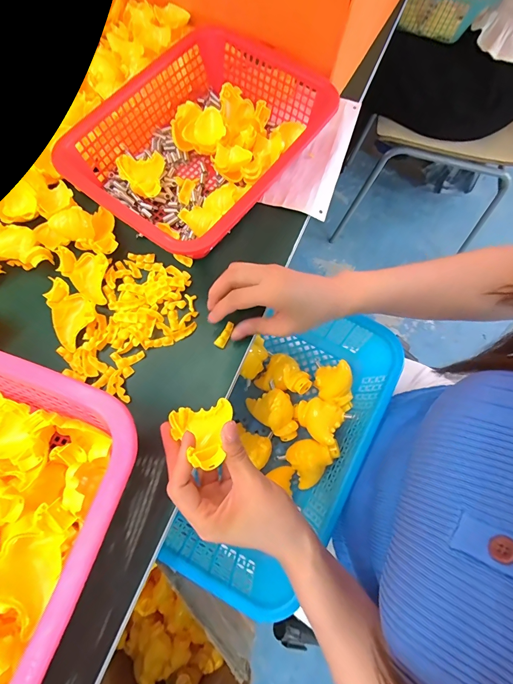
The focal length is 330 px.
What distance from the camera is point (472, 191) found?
1255 mm

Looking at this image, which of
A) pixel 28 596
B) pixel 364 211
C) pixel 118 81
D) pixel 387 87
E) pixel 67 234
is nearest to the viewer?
pixel 28 596

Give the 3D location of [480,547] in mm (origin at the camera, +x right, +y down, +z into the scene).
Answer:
(117, 108, 170)

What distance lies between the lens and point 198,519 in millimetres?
248

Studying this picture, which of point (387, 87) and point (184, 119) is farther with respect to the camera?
point (387, 87)

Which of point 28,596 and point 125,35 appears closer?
point 28,596

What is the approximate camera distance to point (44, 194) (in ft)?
1.29

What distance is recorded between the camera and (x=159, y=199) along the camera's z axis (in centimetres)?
41.0

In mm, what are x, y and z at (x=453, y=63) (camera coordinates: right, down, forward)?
(423, -596, 699)

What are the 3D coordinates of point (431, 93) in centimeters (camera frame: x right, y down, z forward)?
(40.1, -56.8, 74.7)

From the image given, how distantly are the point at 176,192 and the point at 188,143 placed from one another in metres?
0.06

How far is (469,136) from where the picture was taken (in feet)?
2.69

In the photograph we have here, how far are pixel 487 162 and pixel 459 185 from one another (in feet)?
1.50

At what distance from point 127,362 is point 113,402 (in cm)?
10.1

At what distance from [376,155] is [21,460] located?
5.054 ft

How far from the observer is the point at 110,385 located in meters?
0.34

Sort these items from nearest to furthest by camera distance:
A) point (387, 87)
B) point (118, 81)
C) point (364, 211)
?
point (118, 81) < point (387, 87) < point (364, 211)

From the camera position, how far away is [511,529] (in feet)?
0.54

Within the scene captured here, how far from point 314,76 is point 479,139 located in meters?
0.69

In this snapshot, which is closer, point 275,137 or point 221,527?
point 221,527

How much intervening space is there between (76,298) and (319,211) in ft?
1.01

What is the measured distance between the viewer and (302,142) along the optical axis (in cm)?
43.4

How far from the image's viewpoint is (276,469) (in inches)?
16.91
